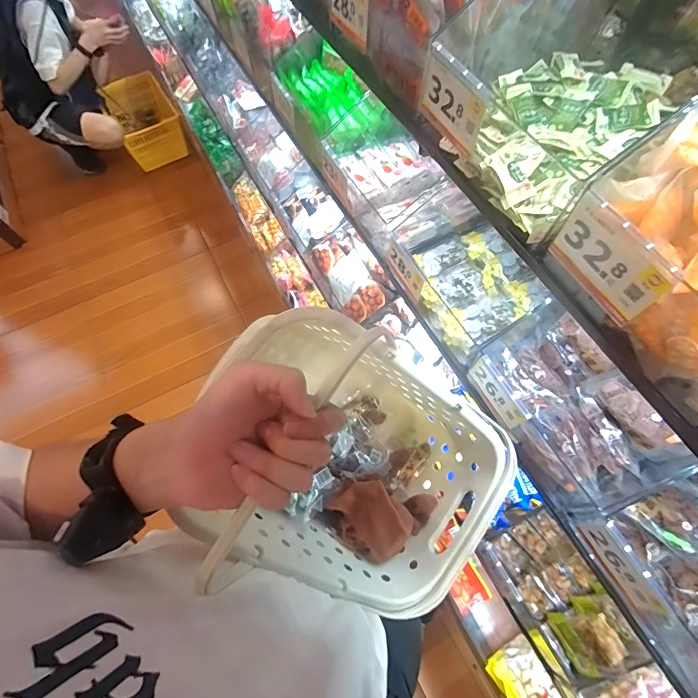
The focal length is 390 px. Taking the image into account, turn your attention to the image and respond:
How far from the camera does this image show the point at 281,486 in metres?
0.251

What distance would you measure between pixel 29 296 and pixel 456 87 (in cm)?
239.5

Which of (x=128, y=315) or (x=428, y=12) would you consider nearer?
(x=428, y=12)

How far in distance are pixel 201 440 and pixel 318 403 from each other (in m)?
0.077

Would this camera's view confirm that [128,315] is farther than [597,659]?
Yes

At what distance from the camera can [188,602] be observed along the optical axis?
0.865 ft

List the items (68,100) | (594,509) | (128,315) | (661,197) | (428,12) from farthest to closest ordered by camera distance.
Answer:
(68,100), (128,315), (594,509), (428,12), (661,197)

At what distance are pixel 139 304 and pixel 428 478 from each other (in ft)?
5.633

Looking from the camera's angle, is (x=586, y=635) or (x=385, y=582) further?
(x=586, y=635)

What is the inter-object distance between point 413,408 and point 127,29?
2665 mm

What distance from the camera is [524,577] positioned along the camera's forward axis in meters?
0.631

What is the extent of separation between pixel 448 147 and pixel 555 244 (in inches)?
6.84

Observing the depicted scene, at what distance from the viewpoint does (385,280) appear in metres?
0.783

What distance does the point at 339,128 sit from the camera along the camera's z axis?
28.01 inches

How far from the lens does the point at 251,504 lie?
10.19 inches

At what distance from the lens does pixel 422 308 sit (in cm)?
61.0

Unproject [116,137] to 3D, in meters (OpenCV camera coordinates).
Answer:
(-1.223, -1.117, 2.059)

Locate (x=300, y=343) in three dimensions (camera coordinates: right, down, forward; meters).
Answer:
(-0.068, -0.008, 0.545)

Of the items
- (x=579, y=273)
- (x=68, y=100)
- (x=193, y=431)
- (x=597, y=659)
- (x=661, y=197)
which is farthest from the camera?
(x=68, y=100)

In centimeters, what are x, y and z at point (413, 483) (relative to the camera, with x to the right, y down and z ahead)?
(9.6, 20.1, 58.3)

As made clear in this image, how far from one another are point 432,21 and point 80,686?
57.5 cm

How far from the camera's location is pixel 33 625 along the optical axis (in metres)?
0.188

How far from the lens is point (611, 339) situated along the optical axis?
1.152 ft
